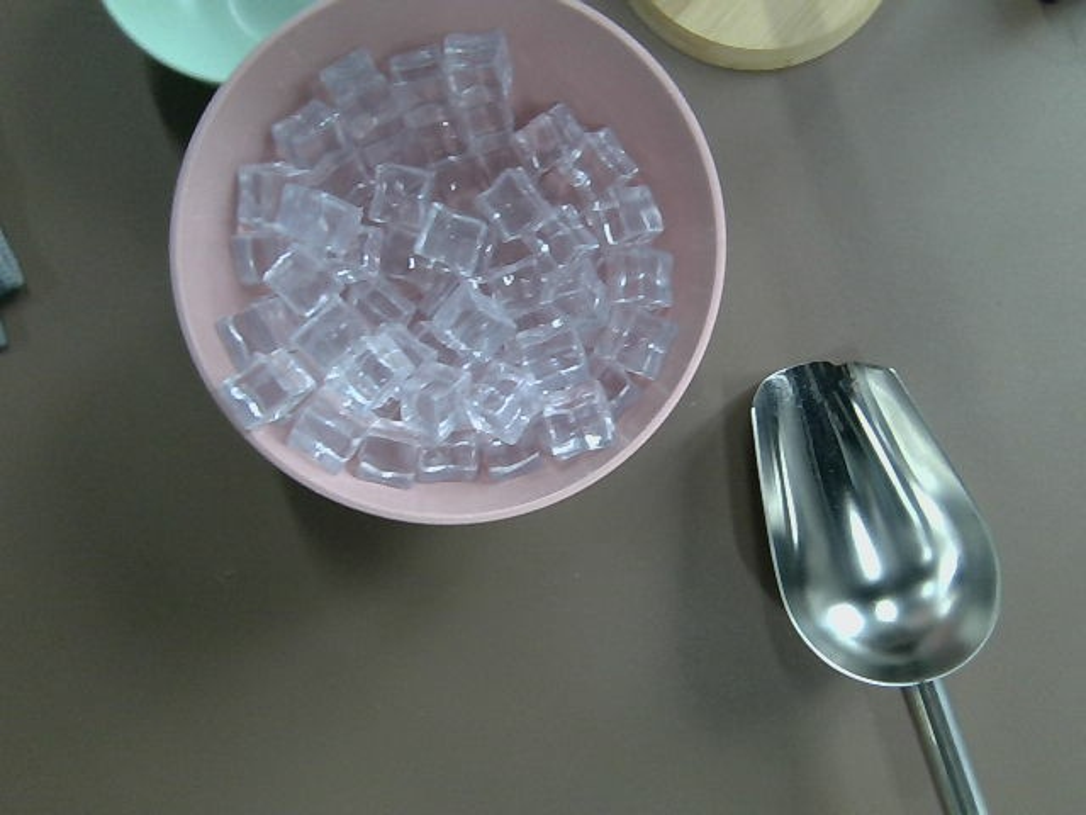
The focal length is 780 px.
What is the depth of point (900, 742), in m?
0.387
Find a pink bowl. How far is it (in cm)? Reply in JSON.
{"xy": [574, 58], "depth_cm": 30.8}
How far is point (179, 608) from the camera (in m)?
0.373
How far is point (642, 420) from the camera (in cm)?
29.4
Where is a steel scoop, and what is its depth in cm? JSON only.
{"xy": [879, 542], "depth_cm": 35.9}
